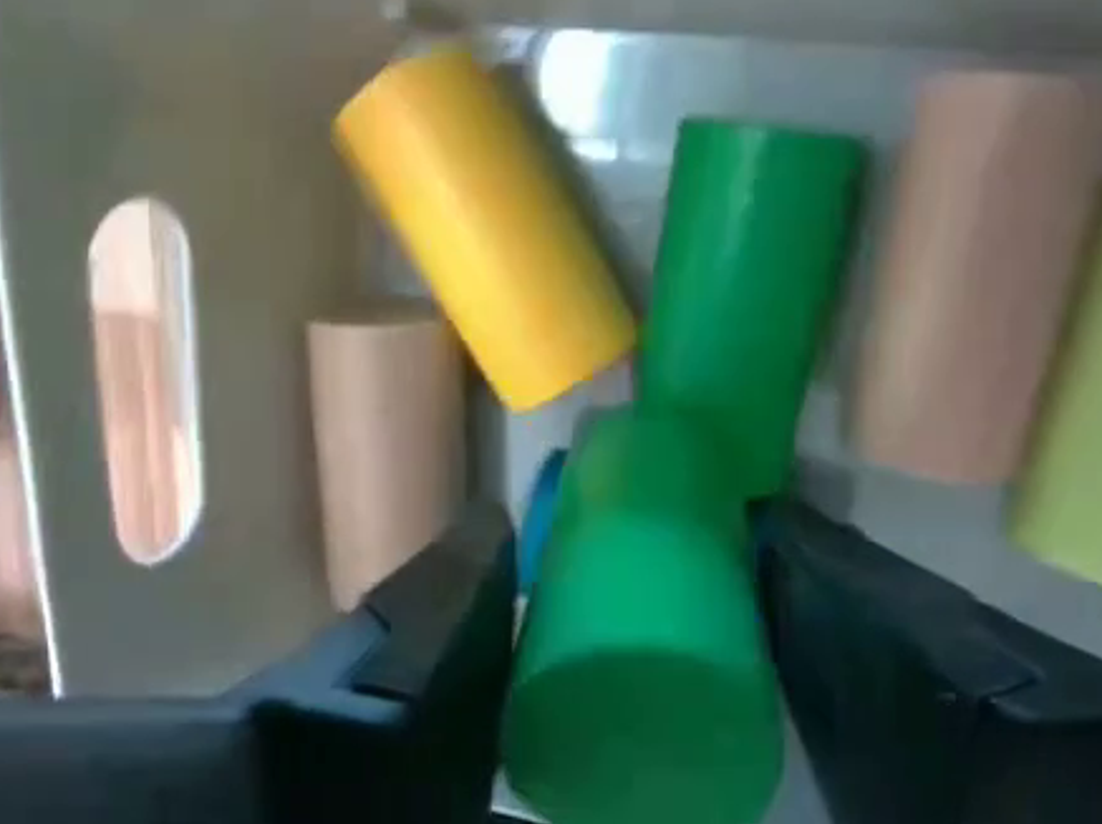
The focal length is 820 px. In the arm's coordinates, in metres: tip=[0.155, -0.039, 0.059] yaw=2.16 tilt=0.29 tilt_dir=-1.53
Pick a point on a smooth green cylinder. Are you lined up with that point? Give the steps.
Smooth green cylinder: at (644, 631)
Going straight down, the gripper lands at: (635, 540)
Gap right in the image: about 0.006 m
Gap up in the image: about 0.004 m
Image right, in the arm's axes = (cos(yaw), sin(yaw)) = (cos(2.16), sin(2.16)) = (-0.556, 0.831)
Image up, in the arm's axes = (-sin(yaw), cos(yaw)) = (-0.831, -0.556)
Move = gap right * image right + gap up * image up = 0.006 * (-0.556, 0.831) + 0.004 * (-0.831, -0.556) = (-0.007, 0.003) m
Goal = tip + move = (0.155, -0.039) + (-0.007, 0.003) = (0.148, -0.036) m
Length of the move = sqrt((-0.007)^2 + 0.003^2) = 0.008 m
Lined up (within 0.02 m)? 0.008 < 0.02, so yes
